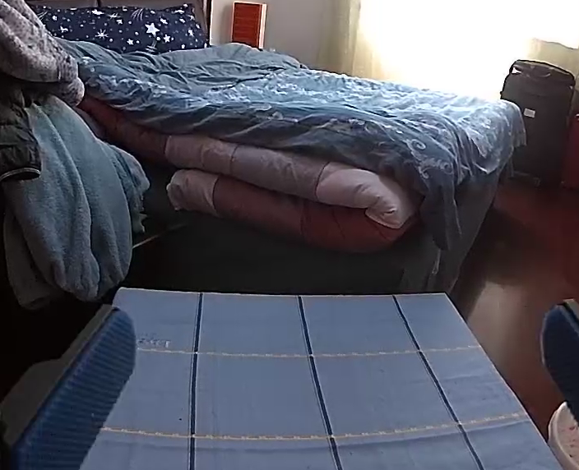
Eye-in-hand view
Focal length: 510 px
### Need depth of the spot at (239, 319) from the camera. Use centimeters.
80.2cm

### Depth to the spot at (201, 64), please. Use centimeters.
234.2cm

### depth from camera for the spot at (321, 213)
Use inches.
39.6in

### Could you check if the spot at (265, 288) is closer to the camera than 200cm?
yes

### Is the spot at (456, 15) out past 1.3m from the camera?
yes

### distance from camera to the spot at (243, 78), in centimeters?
230.7cm

